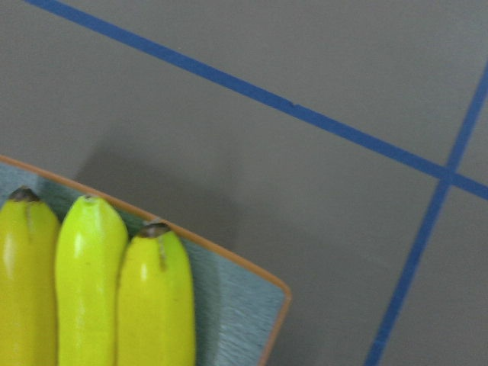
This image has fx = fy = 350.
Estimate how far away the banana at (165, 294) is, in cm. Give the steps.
Physical size: about 4.0 cm
Edges: (118, 294), (193, 294)
Size in pixels = 193 - 118 = 75 px
Depth = focal length * physical size / size in pixels = 350 * 4.0 / 75 = 18.7 cm
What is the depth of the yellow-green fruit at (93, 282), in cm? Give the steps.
Physical size: about 3.2 cm
Edges: (55, 278), (117, 285)
Size in pixels = sqrt((117 - 55)^2 + (285 - 278)^2) = 62 px
Depth = focal length * physical size / size in pixels = 350 * 3.2 / 62 = 18.1 cm
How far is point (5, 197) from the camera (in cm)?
20.7
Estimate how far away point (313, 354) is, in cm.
26.7
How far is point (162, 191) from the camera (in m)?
0.267
